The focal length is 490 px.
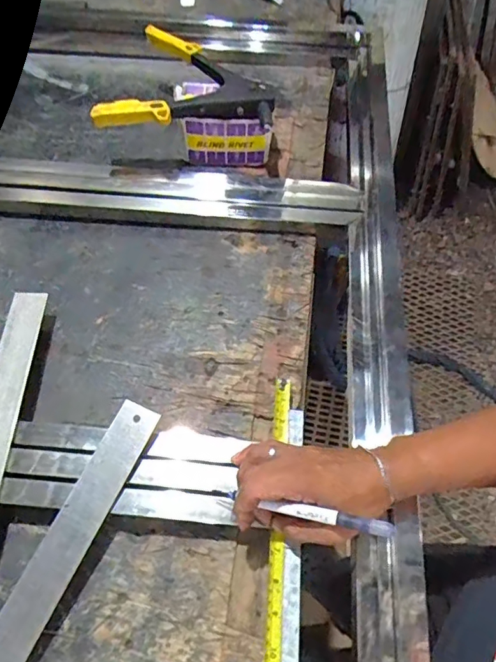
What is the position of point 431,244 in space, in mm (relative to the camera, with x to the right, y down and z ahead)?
(627, -294, 1681)

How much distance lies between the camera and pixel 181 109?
694mm

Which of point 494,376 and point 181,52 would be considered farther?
point 494,376

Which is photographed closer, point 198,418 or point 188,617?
point 188,617

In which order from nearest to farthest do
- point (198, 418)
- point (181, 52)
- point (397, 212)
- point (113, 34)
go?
point (198, 418) < point (181, 52) < point (113, 34) < point (397, 212)

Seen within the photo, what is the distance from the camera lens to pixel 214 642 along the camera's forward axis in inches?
17.68

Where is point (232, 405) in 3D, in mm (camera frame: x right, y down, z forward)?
(-18, 85, 562)

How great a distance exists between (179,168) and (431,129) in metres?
1.044

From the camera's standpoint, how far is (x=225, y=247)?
67.6 centimetres

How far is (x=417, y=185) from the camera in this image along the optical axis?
63.87 inches

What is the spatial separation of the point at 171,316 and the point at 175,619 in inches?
13.00

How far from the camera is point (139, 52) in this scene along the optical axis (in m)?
0.876

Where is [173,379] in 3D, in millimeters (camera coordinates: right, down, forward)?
(-87, 57, 580)

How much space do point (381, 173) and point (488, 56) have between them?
2.555 ft

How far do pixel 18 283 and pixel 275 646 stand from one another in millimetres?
510

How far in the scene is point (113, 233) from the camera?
68.6cm

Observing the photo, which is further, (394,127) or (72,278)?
(394,127)

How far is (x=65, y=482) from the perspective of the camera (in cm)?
48.6

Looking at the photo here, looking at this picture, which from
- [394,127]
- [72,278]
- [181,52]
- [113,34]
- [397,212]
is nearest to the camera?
[72,278]

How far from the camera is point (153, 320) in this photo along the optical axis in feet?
2.027

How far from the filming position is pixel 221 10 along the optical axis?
0.994m

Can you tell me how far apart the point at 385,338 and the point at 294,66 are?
1.878 ft

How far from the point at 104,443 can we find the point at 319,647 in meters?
0.885
